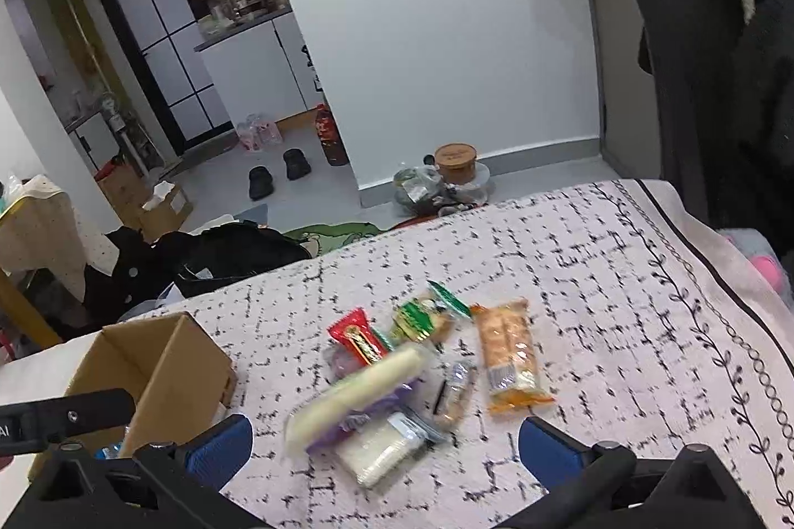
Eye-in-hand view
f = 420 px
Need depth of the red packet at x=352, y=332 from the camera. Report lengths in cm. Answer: Close to 34.8 cm.
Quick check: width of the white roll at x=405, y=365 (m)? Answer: Probably around 0.027 m.
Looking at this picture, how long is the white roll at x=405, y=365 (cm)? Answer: close to 12.3 cm
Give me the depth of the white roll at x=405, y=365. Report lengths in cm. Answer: I'd say 29.3 cm.
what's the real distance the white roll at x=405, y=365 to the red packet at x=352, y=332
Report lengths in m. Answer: I get 0.072 m.
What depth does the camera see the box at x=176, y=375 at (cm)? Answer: About 32.7 cm from the camera.
